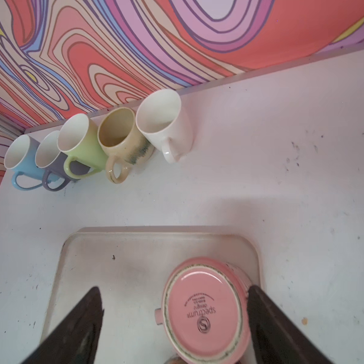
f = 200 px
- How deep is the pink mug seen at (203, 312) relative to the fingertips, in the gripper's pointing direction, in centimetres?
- about 5.5 cm
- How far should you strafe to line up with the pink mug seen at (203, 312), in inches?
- right 1.2 in
